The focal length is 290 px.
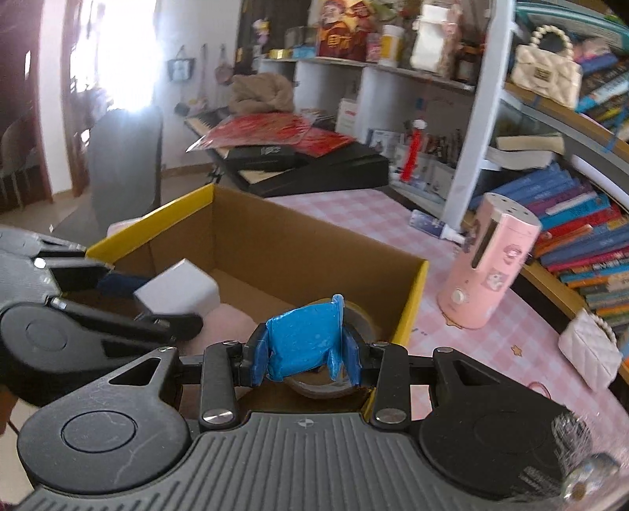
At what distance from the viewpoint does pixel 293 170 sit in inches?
24.29

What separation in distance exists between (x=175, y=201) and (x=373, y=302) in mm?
212

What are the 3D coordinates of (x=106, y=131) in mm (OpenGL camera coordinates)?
(-843, 553, -948)

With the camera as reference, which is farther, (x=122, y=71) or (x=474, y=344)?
(x=122, y=71)

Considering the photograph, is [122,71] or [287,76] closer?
[287,76]

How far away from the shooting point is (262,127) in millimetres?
826

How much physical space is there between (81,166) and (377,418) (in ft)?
9.85

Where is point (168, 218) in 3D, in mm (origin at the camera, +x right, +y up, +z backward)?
(-129, 40, -255)

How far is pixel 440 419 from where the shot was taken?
5.2 centimetres

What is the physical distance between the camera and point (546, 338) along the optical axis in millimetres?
326

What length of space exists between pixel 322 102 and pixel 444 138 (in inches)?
23.19

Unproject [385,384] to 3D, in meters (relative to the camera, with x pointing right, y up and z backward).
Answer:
(0.021, -0.032, -0.070)

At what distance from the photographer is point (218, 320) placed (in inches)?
7.88

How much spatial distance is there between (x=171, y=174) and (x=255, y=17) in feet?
5.01

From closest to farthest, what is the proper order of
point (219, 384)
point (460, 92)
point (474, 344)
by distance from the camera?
point (219, 384), point (474, 344), point (460, 92)

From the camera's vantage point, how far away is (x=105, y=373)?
85 millimetres

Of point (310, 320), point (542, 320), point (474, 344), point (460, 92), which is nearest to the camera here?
point (310, 320)

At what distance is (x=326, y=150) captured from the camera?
67.4 cm

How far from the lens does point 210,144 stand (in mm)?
763

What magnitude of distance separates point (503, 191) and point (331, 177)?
36.9cm

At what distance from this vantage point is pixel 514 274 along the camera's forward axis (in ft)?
0.92

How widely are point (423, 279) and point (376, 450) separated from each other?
0.19 metres

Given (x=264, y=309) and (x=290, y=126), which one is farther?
(x=290, y=126)
